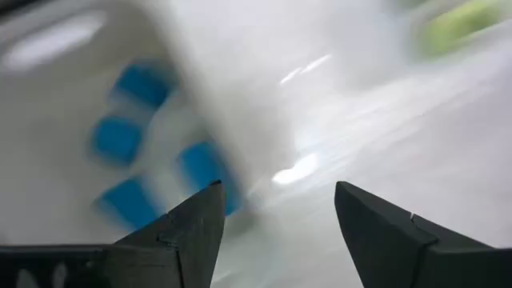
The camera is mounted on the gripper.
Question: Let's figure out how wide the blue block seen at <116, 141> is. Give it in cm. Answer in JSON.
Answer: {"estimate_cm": 4.0}

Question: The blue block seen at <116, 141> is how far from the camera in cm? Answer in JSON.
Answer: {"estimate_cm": 22.5}

